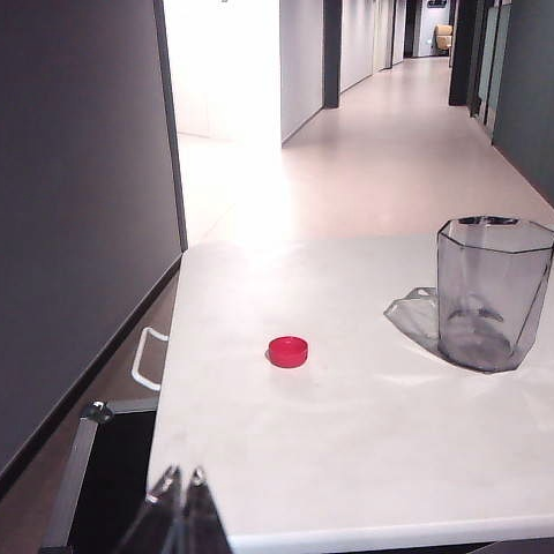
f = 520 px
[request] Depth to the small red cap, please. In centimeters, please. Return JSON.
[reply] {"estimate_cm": 43.5}
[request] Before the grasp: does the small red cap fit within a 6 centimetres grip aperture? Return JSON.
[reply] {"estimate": true}
